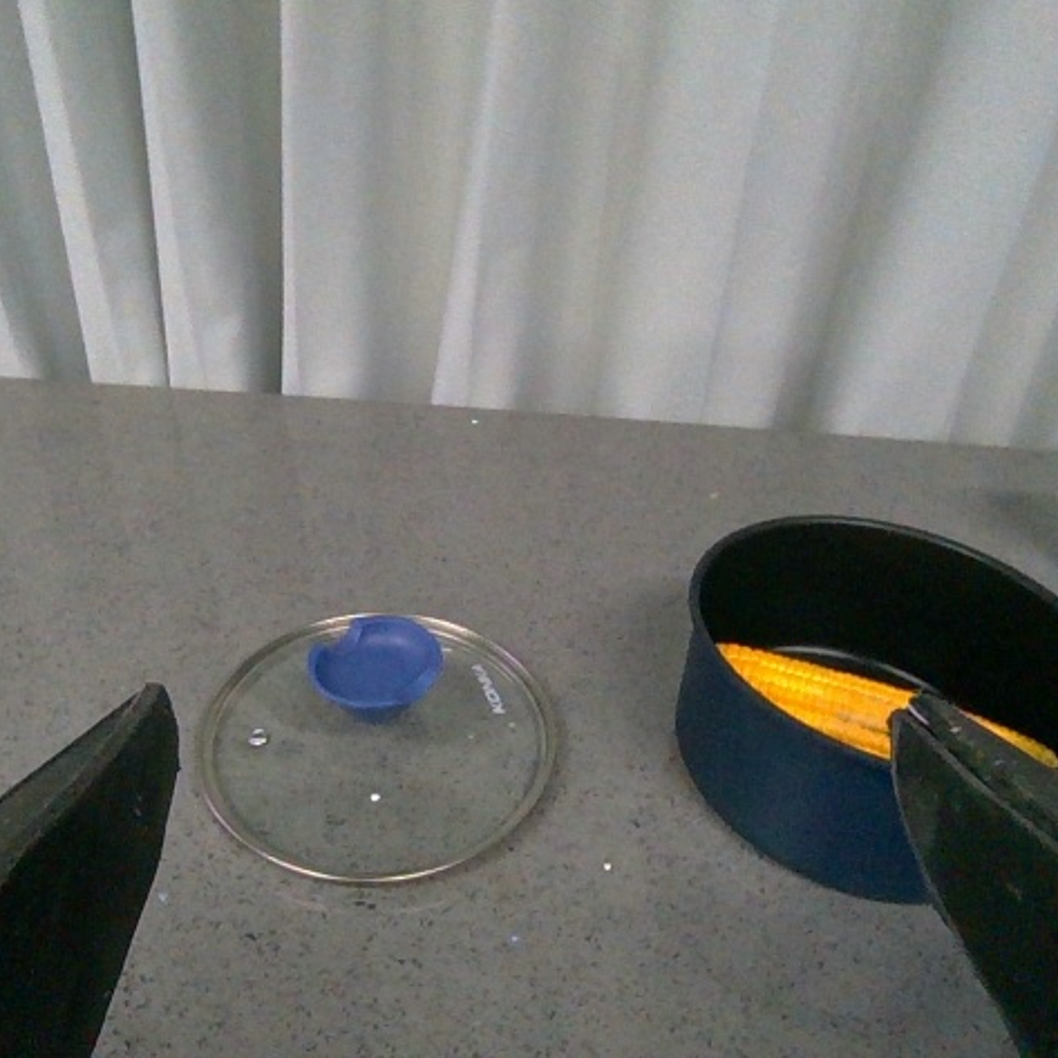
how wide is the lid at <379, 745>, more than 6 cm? Yes.
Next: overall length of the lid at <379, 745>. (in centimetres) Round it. Around 17 cm, longest side.
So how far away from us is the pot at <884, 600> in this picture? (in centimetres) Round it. About 45 cm from the camera.
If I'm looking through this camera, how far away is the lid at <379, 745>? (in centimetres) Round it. 42 cm, roughly.
